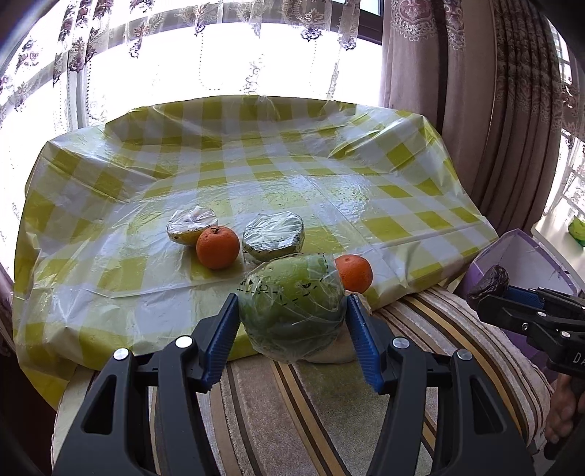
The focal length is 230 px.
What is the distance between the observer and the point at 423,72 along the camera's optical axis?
37.0cm

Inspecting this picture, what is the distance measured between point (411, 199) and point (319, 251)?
260mm

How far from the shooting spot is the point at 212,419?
10.6 cm

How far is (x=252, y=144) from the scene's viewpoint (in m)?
0.566

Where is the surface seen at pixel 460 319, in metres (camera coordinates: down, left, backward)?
(0.079, -0.171, -0.175)

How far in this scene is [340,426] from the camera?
10.5cm

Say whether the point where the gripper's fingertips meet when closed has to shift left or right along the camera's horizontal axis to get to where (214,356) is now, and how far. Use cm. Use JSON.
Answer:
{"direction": "left", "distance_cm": 3.0}

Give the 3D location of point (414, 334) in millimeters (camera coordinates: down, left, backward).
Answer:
(82, -106, -168)

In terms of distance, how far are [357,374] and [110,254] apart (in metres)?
0.299

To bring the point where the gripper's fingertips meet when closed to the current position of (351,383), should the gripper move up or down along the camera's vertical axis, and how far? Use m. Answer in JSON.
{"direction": "down", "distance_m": 0.066}

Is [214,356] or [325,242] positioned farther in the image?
[325,242]

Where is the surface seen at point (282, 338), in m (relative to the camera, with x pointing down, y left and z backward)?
(0.043, 0.005, -0.097)

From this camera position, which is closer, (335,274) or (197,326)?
(197,326)

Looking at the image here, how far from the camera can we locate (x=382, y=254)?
0.248m

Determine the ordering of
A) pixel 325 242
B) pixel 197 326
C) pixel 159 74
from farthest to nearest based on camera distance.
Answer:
pixel 159 74, pixel 325 242, pixel 197 326

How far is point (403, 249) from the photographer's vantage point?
0.258 m

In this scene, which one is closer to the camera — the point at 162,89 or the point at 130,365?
the point at 130,365

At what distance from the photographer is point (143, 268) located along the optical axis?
20.9 centimetres

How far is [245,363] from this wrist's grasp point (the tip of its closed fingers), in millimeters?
73

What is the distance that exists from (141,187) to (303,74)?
1.890 ft

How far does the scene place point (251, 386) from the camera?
13.5 centimetres

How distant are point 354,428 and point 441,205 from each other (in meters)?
0.422

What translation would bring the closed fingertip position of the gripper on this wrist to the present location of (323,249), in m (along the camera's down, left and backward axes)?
(-0.027, -0.033, -0.121)

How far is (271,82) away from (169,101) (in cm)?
31.5

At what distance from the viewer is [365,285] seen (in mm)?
185

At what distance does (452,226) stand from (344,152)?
0.345 m

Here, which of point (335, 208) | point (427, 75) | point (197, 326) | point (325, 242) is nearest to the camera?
point (197, 326)
